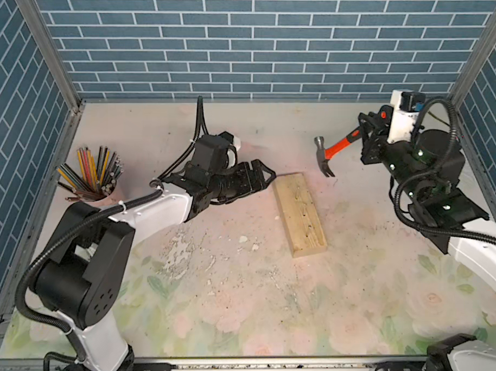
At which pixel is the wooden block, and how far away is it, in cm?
(299, 215), 94.4 cm
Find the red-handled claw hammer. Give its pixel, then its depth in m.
(324, 154), 0.918 m
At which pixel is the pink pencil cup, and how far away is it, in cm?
(88, 195), 86.5 cm
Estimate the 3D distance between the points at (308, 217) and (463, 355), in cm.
40.2
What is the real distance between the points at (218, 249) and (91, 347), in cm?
40.1
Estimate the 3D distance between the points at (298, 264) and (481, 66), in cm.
77.9
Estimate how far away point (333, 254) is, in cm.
93.0
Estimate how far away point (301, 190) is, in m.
0.984
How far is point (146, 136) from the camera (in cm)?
114.5
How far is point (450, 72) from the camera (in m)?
1.214
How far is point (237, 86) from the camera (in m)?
1.236
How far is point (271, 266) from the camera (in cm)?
90.4
